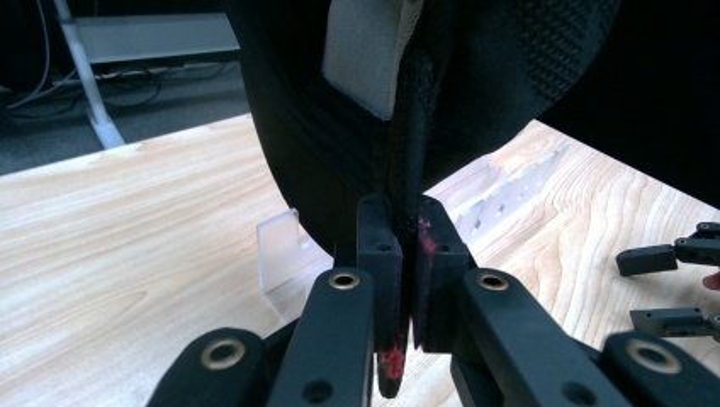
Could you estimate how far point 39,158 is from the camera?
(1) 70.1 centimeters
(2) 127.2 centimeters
(2) 127.2 centimeters

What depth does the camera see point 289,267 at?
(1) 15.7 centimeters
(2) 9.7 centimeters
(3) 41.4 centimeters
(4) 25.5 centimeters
(4) 25.5 centimeters

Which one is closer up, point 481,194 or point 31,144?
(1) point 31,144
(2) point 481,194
(2) point 481,194

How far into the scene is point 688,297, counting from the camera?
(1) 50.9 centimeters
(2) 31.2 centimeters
(2) 31.2 centimeters

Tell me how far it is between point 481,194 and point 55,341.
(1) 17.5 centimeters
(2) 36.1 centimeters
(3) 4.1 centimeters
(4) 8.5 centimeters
(2) 36.1 centimeters

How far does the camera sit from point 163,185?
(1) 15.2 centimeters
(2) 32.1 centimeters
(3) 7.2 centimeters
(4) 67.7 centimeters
(2) 32.1 centimeters

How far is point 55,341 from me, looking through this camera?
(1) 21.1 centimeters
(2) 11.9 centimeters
(1) 21.1 centimeters

